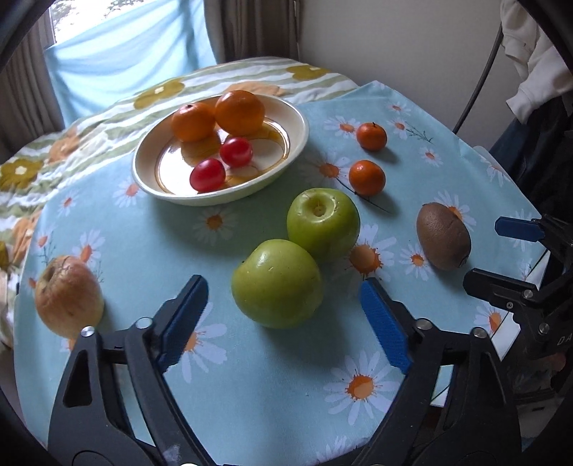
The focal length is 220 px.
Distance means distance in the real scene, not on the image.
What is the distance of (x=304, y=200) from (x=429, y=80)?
2.827 feet

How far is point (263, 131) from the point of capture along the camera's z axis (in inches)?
10.09

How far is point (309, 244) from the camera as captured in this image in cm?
14.0

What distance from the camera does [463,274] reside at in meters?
0.155

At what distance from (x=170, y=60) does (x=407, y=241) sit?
1571 mm

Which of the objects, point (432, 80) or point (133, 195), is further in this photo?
point (432, 80)

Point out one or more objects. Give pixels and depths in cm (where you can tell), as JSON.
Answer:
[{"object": "bowl", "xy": [143, 172], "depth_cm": 19.4}, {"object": "yellowish apple", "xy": [68, 295]}]

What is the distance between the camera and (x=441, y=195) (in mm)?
211

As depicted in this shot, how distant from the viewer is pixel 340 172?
227mm

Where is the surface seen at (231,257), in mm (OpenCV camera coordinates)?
(-43, 31, 171)

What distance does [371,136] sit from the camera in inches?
9.15

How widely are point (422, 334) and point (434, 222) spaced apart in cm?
12.7

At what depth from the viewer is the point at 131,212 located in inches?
7.74

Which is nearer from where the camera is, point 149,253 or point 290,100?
point 149,253

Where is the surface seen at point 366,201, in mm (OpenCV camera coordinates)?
(78, -17, 204)

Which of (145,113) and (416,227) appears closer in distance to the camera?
(416,227)

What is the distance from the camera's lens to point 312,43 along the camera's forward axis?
1.016 meters

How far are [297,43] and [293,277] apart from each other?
153.9cm
